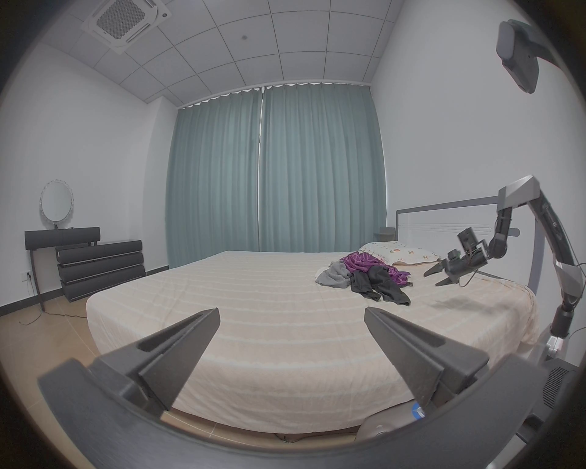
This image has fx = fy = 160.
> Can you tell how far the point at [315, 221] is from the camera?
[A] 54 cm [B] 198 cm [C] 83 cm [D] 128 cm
[B]
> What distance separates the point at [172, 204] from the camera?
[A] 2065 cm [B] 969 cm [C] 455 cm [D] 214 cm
[D]
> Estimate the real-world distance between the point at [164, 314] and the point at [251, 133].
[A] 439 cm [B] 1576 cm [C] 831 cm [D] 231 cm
[D]
